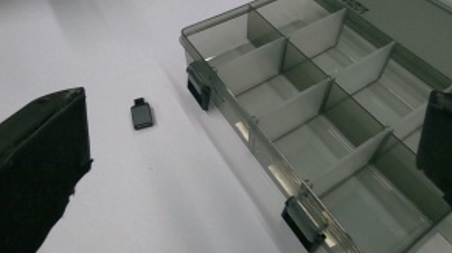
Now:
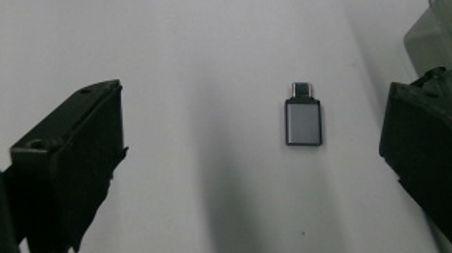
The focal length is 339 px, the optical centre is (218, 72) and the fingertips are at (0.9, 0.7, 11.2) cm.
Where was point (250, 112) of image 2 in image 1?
[113, 120]
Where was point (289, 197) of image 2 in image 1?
[141, 153]
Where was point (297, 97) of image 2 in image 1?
[136, 104]
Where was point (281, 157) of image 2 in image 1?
[133, 136]
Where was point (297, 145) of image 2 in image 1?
[141, 127]
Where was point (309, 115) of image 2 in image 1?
[144, 111]
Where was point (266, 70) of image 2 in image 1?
[119, 98]
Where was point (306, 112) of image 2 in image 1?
[142, 110]
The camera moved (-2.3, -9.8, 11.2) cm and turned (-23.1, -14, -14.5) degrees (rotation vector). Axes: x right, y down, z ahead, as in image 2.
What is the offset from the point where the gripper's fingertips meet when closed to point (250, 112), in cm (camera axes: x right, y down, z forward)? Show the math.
Same point in image 1: (113, 120)
Lens distortion: small
With the camera's turn undone = (113, 120) rotated by (23.1, 14, 14.5) degrees = (206, -35)
Parallax in y = -35 − 112 = -147 px
Pixels from centre = -35 − 72 = -107 px
Depth = (focal length × move down − pixels from centre × move ahead) / parallax = (339 × (-9.8) − (-107) × 11.2) / (-147) = (-3322.2 − (-1198.4)) / (-147) = -2123.8 / (-147) = 14.4 cm
Right of the camera = (x − centre x) × depth / focal length = (250 − 218) × 14.4 / 339 = 1.4 cm
Down from the camera = (y − centre y) × depth / focal length = (112 − 72) × 14.4 / 339 = 1.7 cm
From the fingertips = (right, down, depth) − fingertips = (1.4, 1.7, 14.4) − (0.9, 0.7, 11.2) = (0.5, 1.0, 3.2) cm
Is that point where the fingertips would close? no
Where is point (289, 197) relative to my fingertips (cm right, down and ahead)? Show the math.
Same point in image 1: (141, 153)
Lens distortion: small
With the camera's turn undone = (141, 153) rotated by (23.1, 14, 14.5) degrees = (226, 4)
Parallax in y = 4 − 197 = -193 px
Pixels from centre = 4 − 72 = -68 px
Depth = (focal length × move down − pixels from centre × move ahead) / parallax = (339 × (-9.8) − (-68) × 11.2) / (-193) = (-3322.2 − (-761.6)) / (-193) = -2560.6 / (-193) = 13.3 cm
Right of the camera = (x − centre x) × depth / focal length = (289 − 218) × 13.3 / 339 = 2.8 cm
Down from the camera = (y − centre y) × depth / focal length = (197 − 72) × 13.3 / 339 = 4.9 cm
From the fingertips = (right, down, depth) − fingertips = (2.8, 4.9, 13.3) − (0.9, 0.7, 11.2) = (1.9, 4.2, 2.1) cm
Is that point where the fingertips would close? no
